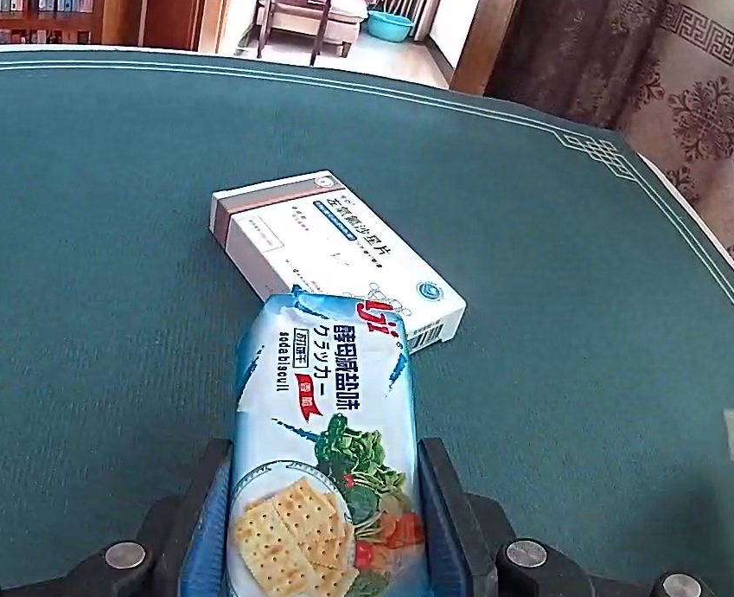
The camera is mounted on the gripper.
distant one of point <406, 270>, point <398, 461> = Point <406, 270>.
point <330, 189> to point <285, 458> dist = 6.4 inches.
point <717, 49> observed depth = 22.7 inches.
